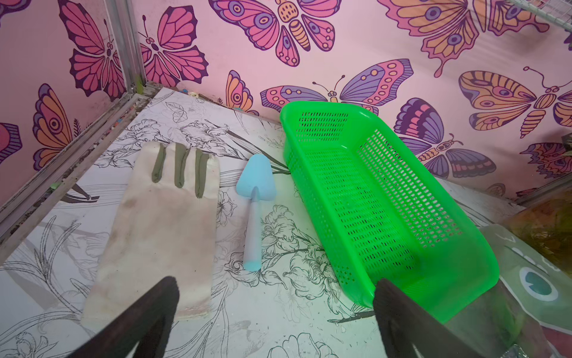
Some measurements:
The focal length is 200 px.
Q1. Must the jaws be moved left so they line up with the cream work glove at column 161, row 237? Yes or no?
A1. Yes

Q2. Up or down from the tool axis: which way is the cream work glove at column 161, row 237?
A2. Down

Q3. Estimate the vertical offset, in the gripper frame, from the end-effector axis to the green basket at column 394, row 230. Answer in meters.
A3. 0.189 m down

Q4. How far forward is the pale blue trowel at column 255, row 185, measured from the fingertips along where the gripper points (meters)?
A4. Around 0.256 m

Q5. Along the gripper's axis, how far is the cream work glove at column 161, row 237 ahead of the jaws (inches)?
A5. Around 5.7 in

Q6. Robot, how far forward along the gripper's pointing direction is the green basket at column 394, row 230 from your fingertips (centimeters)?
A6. Around 25.4 cm

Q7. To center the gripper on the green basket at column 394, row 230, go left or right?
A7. Right

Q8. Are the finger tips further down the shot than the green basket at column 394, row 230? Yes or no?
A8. Yes

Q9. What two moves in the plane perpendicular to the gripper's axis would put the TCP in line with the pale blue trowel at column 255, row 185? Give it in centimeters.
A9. 3.9 cm left, then 9.2 cm down

